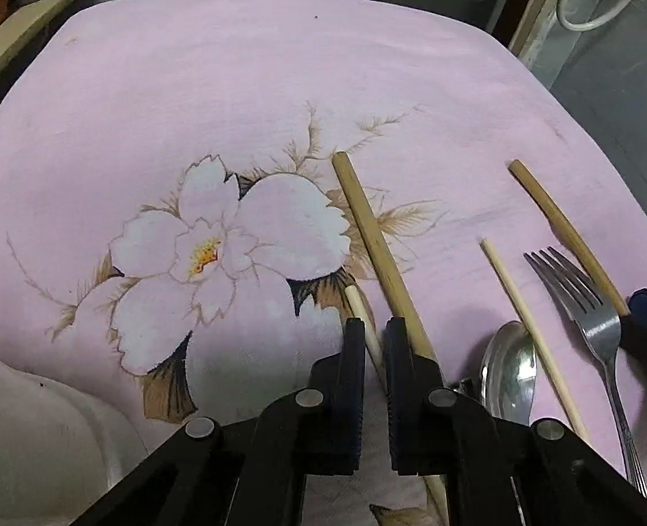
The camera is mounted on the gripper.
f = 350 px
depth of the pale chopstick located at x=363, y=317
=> 127 mm.
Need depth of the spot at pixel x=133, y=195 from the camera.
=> 142 mm.
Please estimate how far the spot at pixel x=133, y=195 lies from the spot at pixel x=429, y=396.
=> 143 mm.
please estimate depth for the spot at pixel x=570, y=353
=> 124 mm.
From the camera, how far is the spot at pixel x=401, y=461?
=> 68 mm.
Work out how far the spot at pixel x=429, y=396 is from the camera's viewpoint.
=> 80 mm.
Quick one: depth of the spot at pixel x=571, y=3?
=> 492 mm.
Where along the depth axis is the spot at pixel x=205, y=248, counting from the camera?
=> 132 mm.
